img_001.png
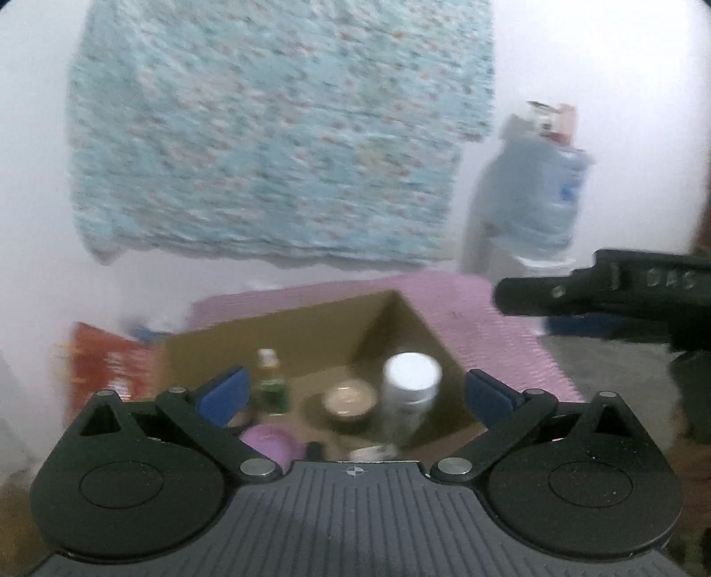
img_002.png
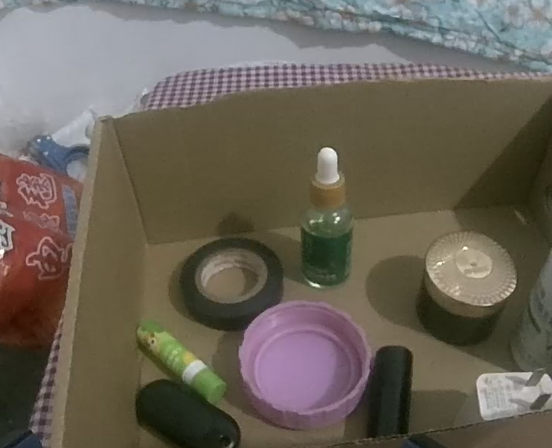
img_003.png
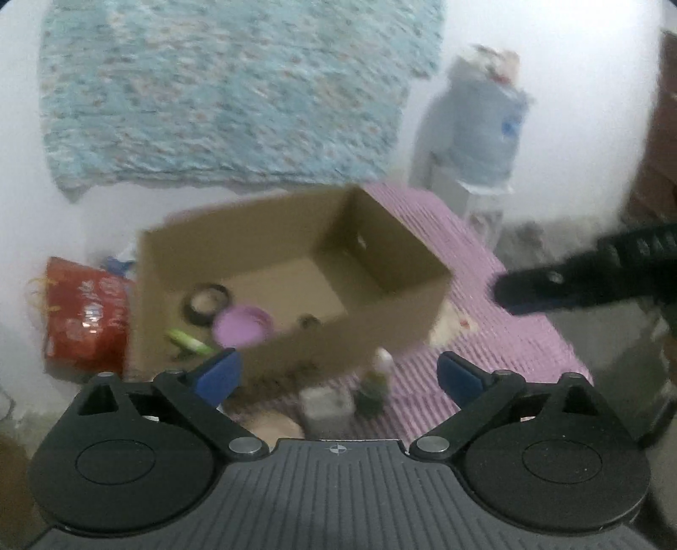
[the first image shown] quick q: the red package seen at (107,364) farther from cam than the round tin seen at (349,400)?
yes
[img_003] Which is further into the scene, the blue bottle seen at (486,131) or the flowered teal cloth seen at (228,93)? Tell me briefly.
the blue bottle
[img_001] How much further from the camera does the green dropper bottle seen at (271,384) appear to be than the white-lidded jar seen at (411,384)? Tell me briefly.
The green dropper bottle seen at (271,384) is 5.5 cm farther back.
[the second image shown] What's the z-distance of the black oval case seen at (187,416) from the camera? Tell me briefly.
Looks like 26.0 cm.
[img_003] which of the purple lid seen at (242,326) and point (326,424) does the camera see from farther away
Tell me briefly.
The purple lid seen at (242,326) is the farther one.
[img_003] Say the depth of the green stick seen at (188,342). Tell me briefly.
Around 31.4 cm.
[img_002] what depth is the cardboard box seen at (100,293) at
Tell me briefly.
Maybe 24.3 cm.
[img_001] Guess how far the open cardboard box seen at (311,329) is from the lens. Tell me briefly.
The camera is 39.0 cm from the open cardboard box seen at (311,329).
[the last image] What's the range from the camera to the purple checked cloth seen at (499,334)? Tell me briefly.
The purple checked cloth seen at (499,334) sits about 36.4 cm away.
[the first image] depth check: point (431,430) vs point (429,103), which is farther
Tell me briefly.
Point (429,103) is the farther one.
